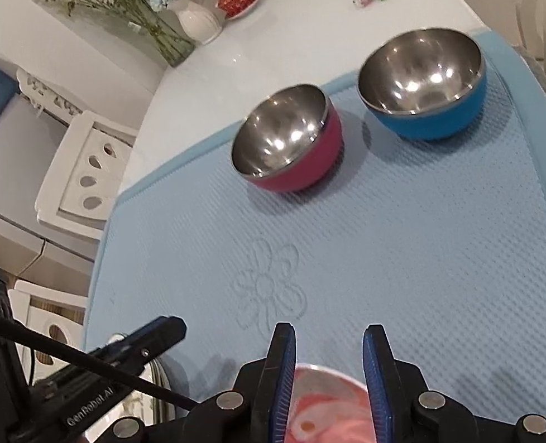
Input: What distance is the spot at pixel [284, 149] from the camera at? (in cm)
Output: 36.7 centimeters
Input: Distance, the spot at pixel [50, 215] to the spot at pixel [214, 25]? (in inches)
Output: 24.3 inches
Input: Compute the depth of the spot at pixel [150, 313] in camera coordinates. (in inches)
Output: 17.2 inches
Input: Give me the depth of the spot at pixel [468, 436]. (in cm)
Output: 5.3 centimeters
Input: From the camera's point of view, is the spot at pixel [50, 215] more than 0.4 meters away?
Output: yes
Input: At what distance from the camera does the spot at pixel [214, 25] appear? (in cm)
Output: 80.3 centimeters
